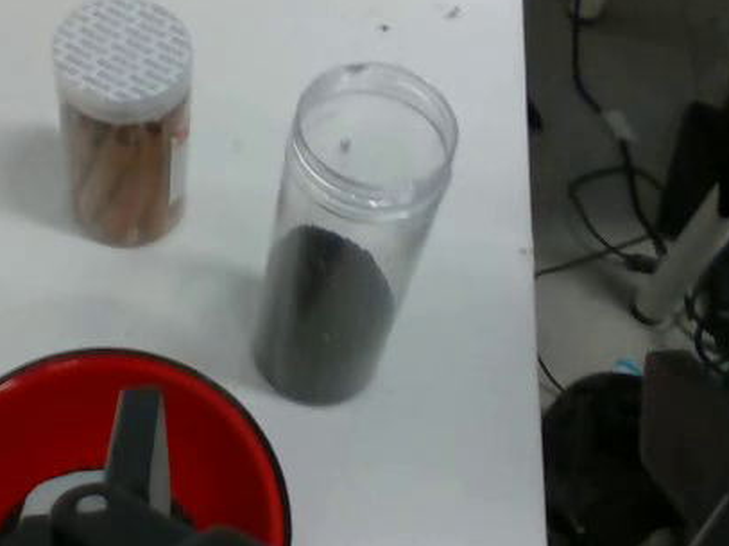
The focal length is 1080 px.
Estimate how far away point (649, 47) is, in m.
1.449
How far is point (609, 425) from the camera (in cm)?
97.6
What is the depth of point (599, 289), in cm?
125.5
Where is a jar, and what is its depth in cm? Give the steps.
Location: (371, 149)
Endpoints: (277, 220), (419, 248)
Size in the image = √((419 - 277)² + (248 - 220)²) = 145 px
True size ≈ 5.8 cm
Distance = focal length × true size / size in the image = 1080 × 5.8 / 145 = 43.2 cm
